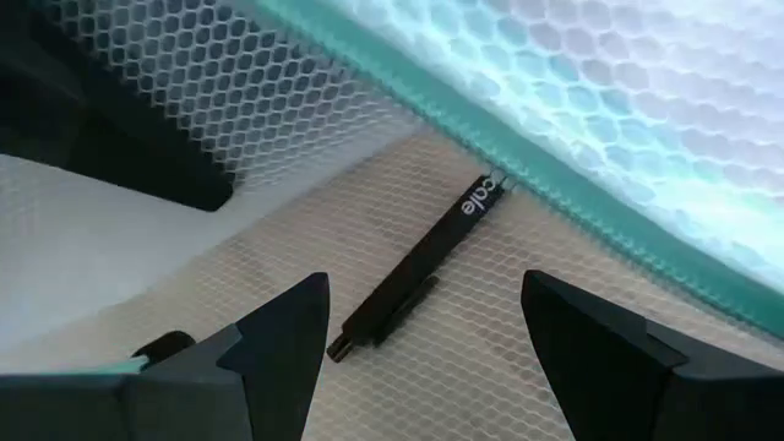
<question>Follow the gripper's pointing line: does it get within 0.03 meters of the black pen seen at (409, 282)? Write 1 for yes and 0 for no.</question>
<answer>1</answer>
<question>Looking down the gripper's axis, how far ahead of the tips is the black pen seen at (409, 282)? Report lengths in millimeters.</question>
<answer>Estimated 25 millimeters.</answer>
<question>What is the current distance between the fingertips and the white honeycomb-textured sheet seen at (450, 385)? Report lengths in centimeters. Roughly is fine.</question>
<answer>About 3 centimeters from the white honeycomb-textured sheet seen at (450, 385).</answer>
